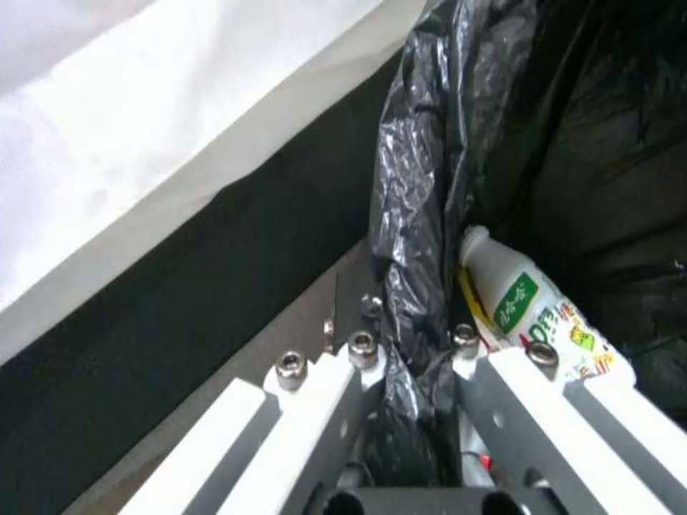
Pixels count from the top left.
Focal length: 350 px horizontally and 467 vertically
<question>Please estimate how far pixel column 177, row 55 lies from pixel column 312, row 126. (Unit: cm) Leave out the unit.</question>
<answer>10.4</answer>
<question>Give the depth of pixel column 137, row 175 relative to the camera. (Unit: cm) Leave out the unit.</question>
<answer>11.7</answer>
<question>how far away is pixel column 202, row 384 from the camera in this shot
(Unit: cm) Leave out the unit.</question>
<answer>25.2</answer>
